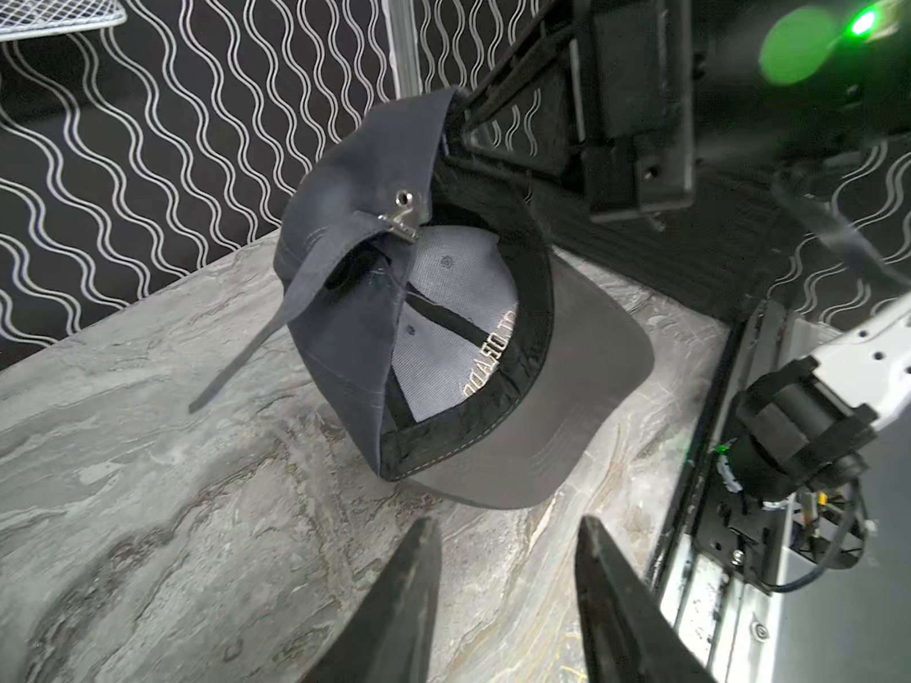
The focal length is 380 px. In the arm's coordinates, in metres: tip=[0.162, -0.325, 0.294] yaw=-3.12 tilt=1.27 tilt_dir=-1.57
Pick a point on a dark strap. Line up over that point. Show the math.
Dark strap: at (362, 226)
Going straight down, the gripper lands at: (487, 677)
Gap right in the picture: about -0.061 m
Gap up in the picture: about 0.106 m
Picture right, in the arm's axes = (cos(yaw), sin(yaw)) = (cos(-3.12), sin(-3.12)) = (-1.000, -0.022)
Picture up, in the arm's axes = (-sin(yaw), cos(yaw)) = (0.022, -1.000)
Move = gap right * picture right + gap up * picture up = -0.061 * (-1.000, -0.022) + 0.106 * (0.022, -1.000) = (0.063, -0.105) m
Goal = tip + move = (0.162, -0.325) + (0.063, -0.105) = (0.225, -0.430) m
Length of the move = sqrt(0.063^2 + (-0.105)^2) = 0.122 m
Already lined up (within 0.02 m)? 0.122 >= 0.02, so no
